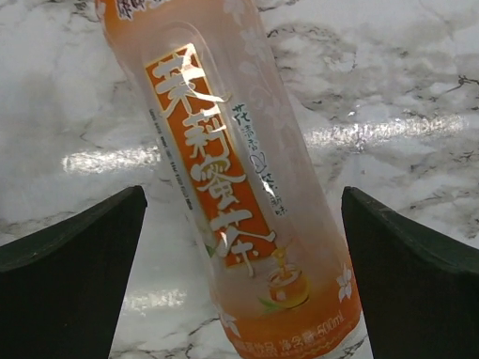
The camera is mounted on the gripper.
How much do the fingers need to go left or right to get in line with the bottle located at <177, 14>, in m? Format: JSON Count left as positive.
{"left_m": 0.021}

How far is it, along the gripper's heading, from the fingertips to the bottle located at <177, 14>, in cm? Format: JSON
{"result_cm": 3.7}

